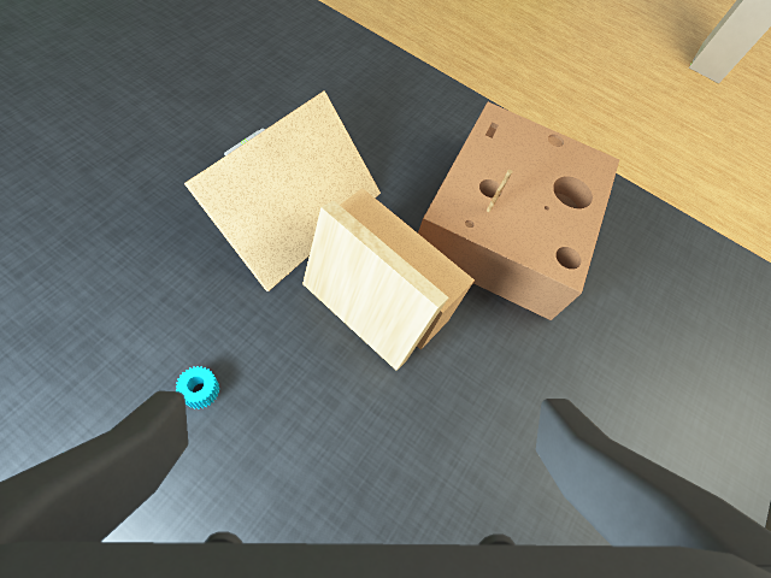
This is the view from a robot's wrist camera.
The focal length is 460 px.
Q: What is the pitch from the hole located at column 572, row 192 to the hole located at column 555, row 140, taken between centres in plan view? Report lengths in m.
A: 0.075 m.
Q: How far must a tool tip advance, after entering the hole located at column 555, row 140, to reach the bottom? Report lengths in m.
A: 0.004 m.
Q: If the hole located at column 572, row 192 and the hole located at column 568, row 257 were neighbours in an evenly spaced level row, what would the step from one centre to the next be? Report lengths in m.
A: 0.087 m.
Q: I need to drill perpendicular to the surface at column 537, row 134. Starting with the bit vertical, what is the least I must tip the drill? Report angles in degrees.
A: 0 deg.
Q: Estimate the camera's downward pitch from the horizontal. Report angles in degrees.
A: 61 deg.
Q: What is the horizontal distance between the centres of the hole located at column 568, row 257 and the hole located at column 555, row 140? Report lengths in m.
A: 0.161 m.
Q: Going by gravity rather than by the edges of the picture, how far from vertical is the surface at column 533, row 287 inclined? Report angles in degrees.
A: 0 deg.
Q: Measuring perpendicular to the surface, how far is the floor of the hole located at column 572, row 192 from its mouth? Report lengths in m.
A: 0.028 m.
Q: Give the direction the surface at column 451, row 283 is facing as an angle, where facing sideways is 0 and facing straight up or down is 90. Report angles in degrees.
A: 90 deg.
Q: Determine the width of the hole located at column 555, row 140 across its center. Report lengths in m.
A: 0.019 m.
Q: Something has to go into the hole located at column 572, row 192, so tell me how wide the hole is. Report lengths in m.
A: 0.044 m.
